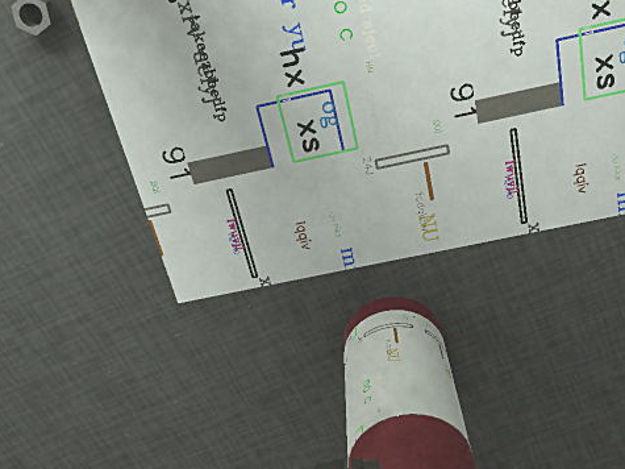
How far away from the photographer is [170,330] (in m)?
0.442

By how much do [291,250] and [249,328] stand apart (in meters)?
0.055

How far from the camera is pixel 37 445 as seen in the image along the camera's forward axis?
47.7 cm

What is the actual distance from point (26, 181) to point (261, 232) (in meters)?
0.123

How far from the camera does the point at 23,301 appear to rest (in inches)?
17.14

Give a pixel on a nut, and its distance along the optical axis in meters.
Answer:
(23, 17), 0.368 meters

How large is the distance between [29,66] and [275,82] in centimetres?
11.8

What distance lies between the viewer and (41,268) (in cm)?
42.7

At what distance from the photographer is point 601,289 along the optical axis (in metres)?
0.427

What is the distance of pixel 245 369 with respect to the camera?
1.483 ft

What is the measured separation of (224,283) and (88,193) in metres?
0.085

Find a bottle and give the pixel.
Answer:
[411, 423]

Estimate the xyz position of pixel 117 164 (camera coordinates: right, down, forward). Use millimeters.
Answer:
(-99, -36, 402)

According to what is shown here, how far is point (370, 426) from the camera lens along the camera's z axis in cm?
33.8

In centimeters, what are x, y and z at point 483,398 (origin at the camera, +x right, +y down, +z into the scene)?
(10.2, 9.7, 45.8)

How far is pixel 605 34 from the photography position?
0.371 metres
